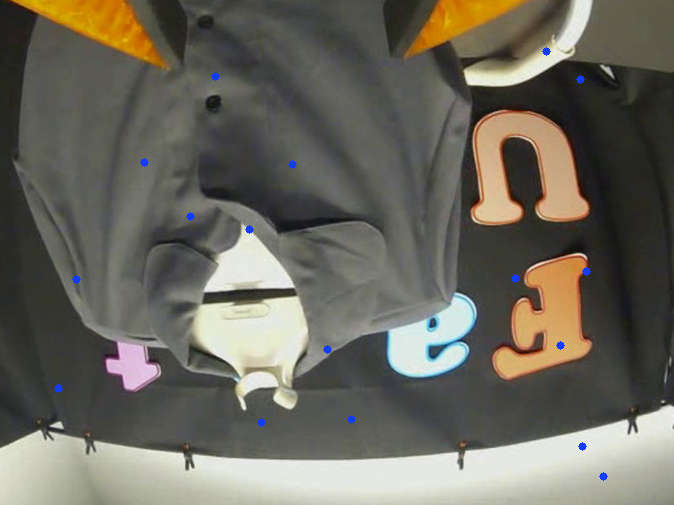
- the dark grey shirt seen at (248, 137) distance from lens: 36.4 cm.
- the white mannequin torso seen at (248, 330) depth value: 42.8 cm.
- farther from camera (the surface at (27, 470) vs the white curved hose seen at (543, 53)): The surface at (27, 470).
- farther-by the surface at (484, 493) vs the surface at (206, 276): 75.5 cm.
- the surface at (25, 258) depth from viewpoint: 104.3 cm.
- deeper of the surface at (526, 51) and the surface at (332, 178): The surface at (526, 51).
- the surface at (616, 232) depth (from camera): 104.7 cm.
